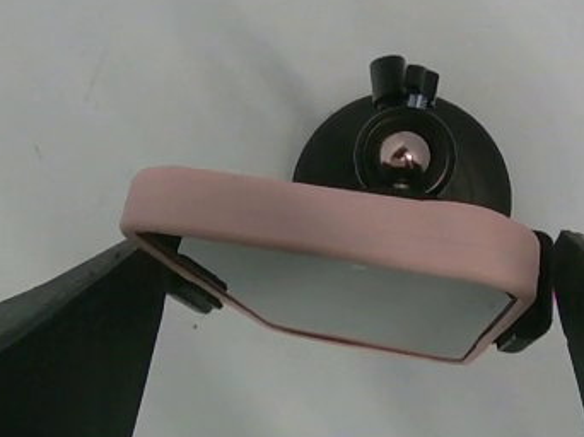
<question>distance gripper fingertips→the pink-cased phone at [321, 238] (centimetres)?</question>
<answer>approximately 3.8 centimetres</answer>
